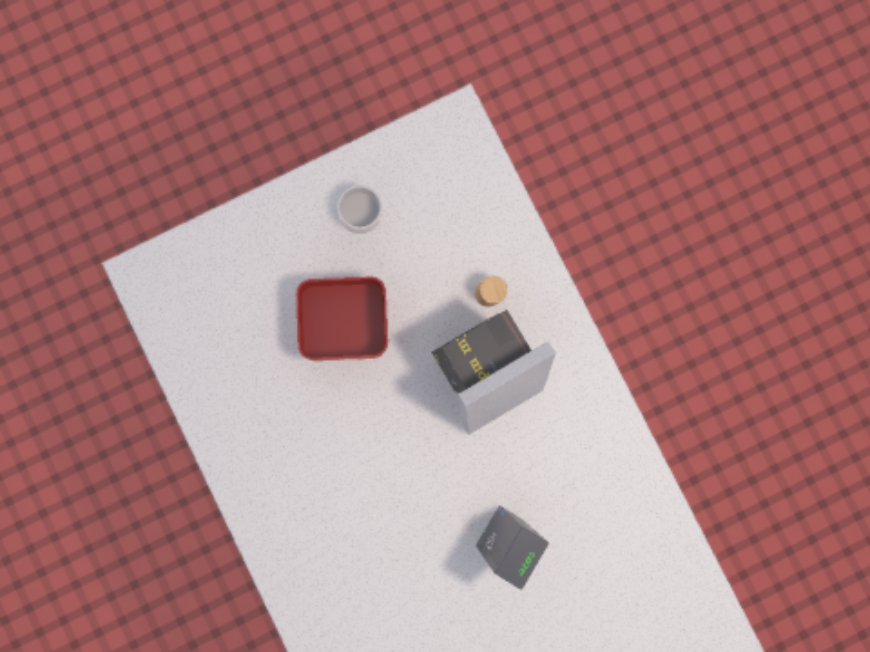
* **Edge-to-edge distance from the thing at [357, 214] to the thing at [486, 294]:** 14.6 cm
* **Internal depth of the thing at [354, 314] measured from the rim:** 5.1 cm
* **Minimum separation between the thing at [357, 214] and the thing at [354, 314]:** 6.1 cm
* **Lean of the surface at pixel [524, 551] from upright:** 90 deg
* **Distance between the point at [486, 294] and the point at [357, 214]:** 19.2 cm
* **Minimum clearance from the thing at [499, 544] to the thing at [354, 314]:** 23.4 cm
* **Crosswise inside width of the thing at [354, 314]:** 9.0 cm
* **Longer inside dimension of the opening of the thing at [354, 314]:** 10.1 cm
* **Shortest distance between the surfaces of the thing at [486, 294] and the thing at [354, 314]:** 11.2 cm
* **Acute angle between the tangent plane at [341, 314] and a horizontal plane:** 0 deg
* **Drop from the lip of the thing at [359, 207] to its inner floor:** 2.9 cm
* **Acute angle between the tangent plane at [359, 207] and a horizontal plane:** 0 deg
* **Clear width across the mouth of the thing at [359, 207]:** 4.9 cm
